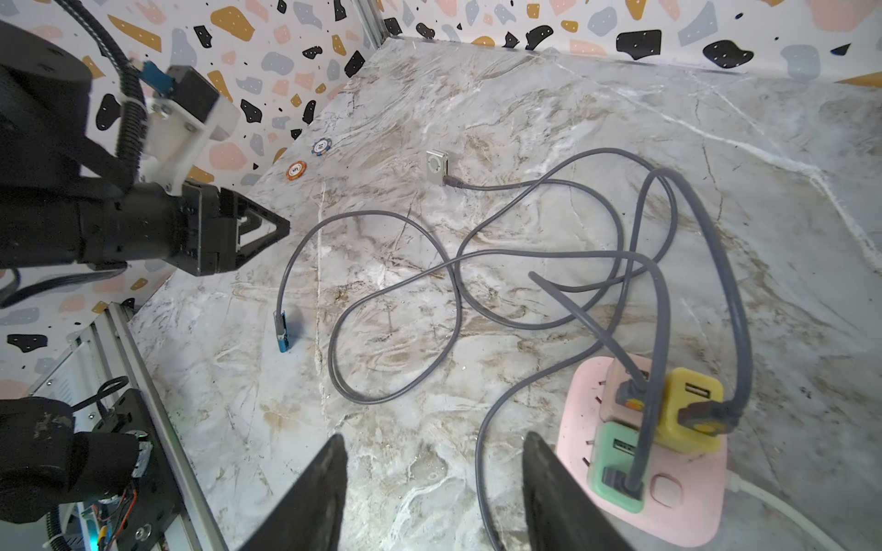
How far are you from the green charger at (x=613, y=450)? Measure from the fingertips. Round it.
It measures 0.14 m.

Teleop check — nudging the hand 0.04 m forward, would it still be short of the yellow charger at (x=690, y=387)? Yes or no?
yes

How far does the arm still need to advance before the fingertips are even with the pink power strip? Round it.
0.05 m more.

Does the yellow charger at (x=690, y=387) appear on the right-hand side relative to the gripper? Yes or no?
yes

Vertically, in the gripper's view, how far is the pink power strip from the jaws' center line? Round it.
0.12 m down relative to the gripper axis.

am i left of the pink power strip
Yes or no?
yes

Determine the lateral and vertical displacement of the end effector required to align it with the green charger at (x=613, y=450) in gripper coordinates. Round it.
The sideways and vertical offset from the gripper's axis to the green charger at (x=613, y=450) is 0.10 m right and 0.08 m down.

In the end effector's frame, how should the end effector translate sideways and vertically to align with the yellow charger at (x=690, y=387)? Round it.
The gripper should go 0.15 m right and 0.05 m down.

